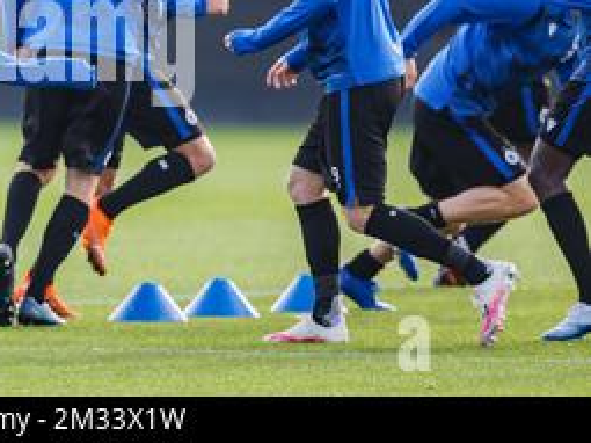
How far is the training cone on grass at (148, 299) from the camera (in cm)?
1115.6
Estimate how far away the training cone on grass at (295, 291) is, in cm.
1162.5
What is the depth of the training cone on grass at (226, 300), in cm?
1129.7
